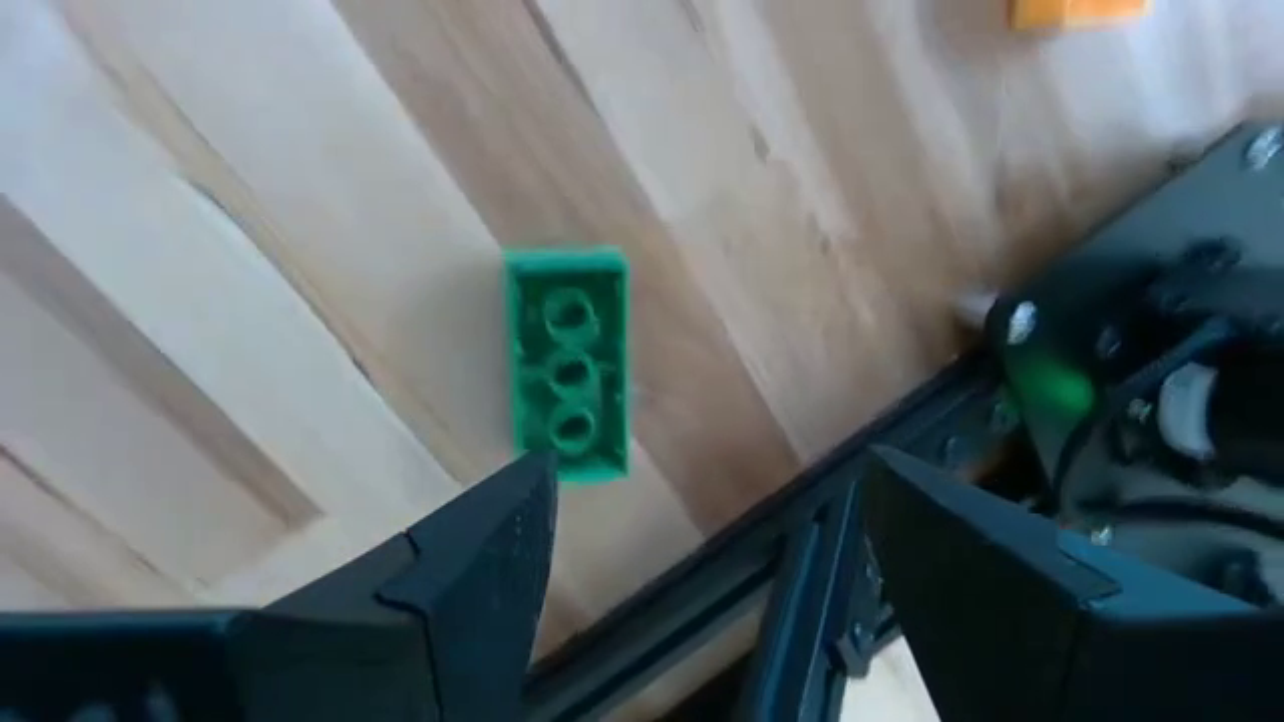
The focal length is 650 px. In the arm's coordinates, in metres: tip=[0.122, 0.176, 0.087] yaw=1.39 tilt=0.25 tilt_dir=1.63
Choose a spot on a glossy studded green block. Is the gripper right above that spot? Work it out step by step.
Glossy studded green block: pixel (568, 283)
Where the gripper would land: (622, 345)
Gap right in the picture ≈ -0.015 m
Gap up in the picture ≈ 0.019 m
Picture right, in the arm's axes = (cos(yaw), sin(yaw)) = (cos(1.39), sin(1.39)) = (0.180, 0.984)
Picture up, in the arm's axes = (-sin(yaw), cos(yaw)) = (-0.984, 0.180)
Move = gap right · picture right + gap up · picture up = -0.015 · (0.180, 0.984) + 0.019 · (-0.984, 0.180) = (-0.021, -0.011) m
New position = tip + move = (0.122, 0.176) + (-0.021, -0.011) = (0.101, 0.165) m
Length of the move = √((-0.021)² + (-0.011)²) = 0.024 m
Lined up (within 0.02 m)? 0.024 ≥ 0.02, so no
